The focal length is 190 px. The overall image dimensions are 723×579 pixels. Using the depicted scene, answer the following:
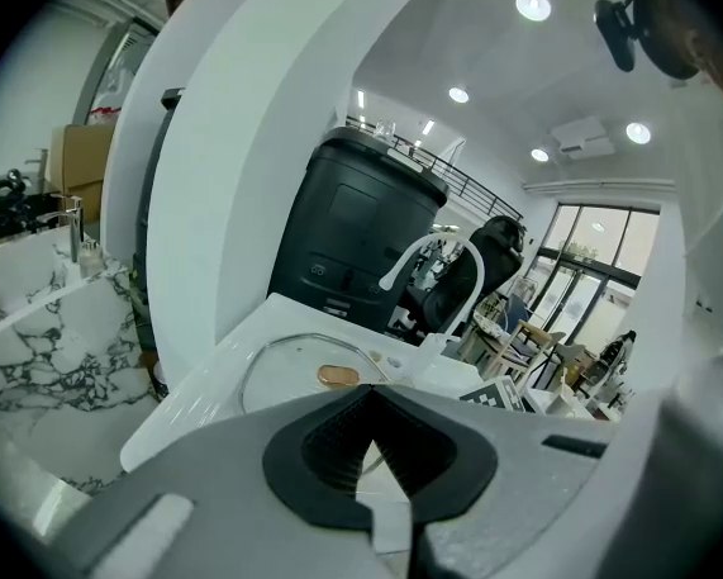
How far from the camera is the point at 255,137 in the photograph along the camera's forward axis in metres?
0.220

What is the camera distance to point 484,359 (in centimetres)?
125.9

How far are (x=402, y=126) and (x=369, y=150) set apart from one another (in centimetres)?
620.1

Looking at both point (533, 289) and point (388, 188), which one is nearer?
point (388, 188)

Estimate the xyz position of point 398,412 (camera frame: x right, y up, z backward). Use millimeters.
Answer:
(17, -57, -79)

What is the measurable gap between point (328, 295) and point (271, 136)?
0.567m

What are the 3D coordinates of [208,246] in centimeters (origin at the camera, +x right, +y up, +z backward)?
(-26.0, 7.3, -27.5)

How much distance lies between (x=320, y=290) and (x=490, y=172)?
7071 millimetres

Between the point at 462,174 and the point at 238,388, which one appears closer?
the point at 238,388

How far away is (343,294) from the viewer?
0.755 metres

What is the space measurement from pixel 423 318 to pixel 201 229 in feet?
3.604

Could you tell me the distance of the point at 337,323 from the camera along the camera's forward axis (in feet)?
1.712

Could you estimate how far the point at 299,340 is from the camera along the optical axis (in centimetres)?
41.9

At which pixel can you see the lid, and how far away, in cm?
(281, 364), 34.5 cm

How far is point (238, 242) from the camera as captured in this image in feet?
1.032

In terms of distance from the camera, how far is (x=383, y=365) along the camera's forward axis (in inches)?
18.66

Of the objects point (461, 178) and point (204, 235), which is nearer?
point (204, 235)

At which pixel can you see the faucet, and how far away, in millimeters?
(480, 278), 397 millimeters

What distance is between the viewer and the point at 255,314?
1.361 feet
